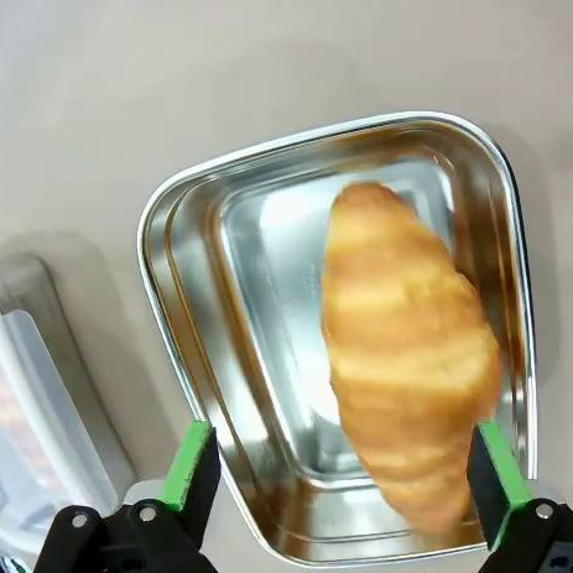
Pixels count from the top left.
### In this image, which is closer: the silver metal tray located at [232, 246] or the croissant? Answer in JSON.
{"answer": "croissant"}

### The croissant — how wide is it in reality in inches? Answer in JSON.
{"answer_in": 2.4}

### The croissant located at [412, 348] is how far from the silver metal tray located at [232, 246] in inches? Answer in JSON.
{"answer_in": 3.6}

